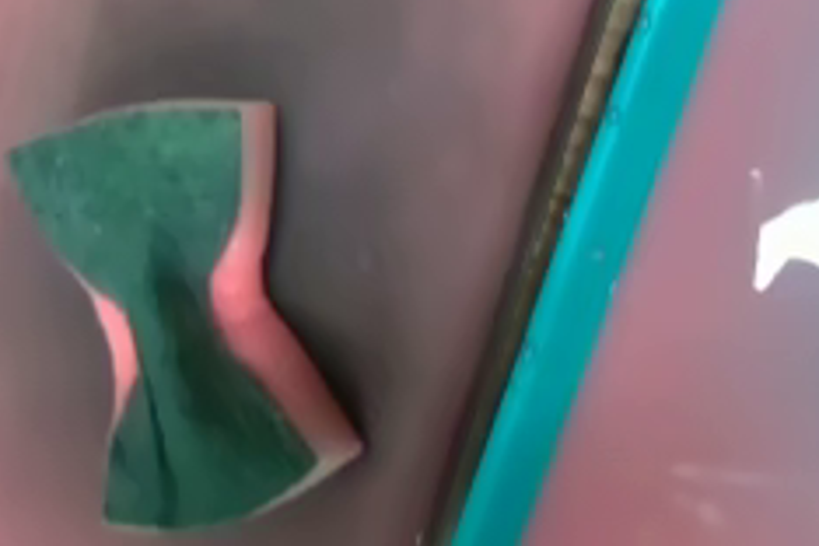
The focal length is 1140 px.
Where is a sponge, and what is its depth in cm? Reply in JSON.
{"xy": [145, 187], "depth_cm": 23.4}
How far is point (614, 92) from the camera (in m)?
0.231
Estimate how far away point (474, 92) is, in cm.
25.1
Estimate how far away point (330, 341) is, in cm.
25.5
